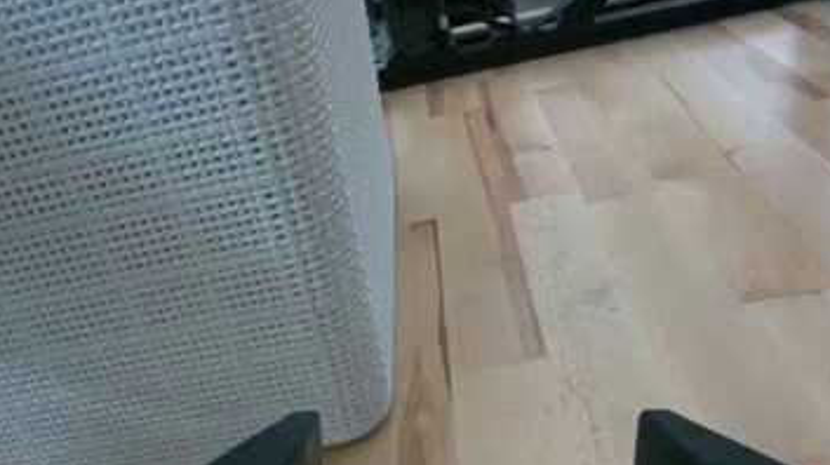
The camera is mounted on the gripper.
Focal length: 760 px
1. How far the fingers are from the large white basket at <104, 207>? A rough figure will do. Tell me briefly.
approx 8 inches
